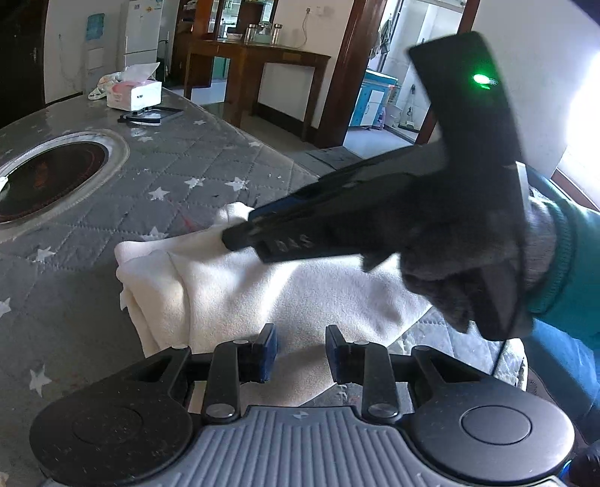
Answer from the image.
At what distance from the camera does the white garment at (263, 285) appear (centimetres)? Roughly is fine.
approx. 19 centimetres
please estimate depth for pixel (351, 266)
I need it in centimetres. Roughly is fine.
approx. 22 centimetres
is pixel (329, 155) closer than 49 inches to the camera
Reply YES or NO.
NO
